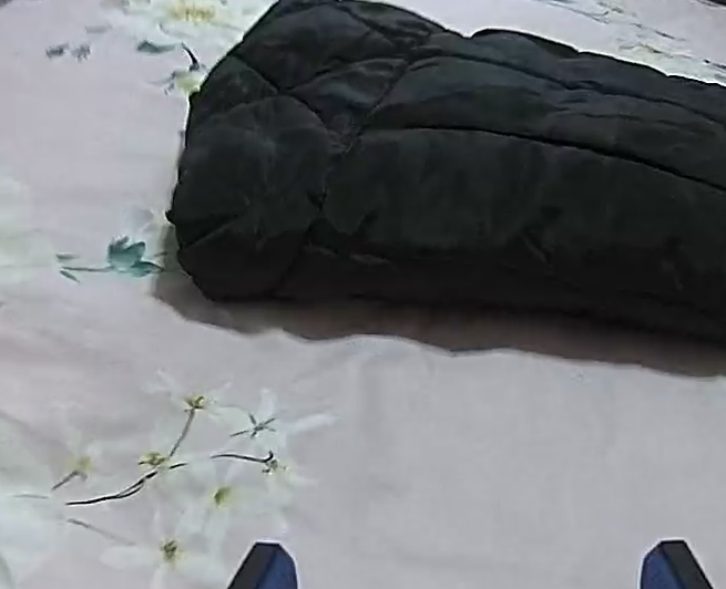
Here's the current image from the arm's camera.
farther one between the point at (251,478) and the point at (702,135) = point at (702,135)
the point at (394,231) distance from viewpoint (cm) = 32.1
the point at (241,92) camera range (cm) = 37.9
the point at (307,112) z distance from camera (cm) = 36.0
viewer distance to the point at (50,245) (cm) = 33.9
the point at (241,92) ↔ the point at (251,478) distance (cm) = 22.1
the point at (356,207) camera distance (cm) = 31.8
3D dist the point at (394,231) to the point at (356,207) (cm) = 2.1
